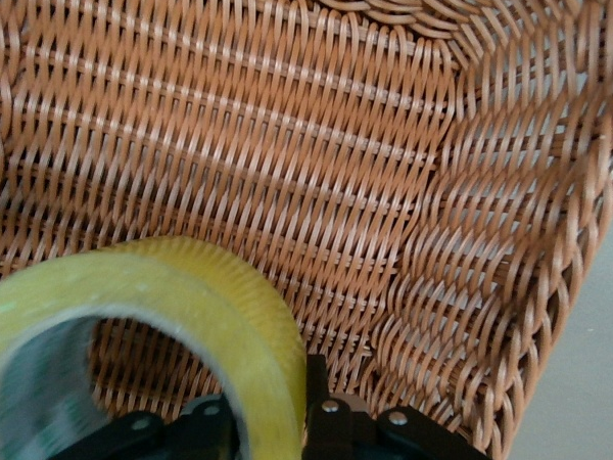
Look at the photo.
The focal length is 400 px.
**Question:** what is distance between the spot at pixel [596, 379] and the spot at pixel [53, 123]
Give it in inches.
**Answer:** about 11.4 in

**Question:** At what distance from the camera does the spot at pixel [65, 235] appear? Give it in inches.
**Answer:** about 6.9 in

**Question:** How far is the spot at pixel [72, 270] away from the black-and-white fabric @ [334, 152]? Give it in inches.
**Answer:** black-and-white fabric not found

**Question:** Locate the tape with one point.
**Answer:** [223, 304]

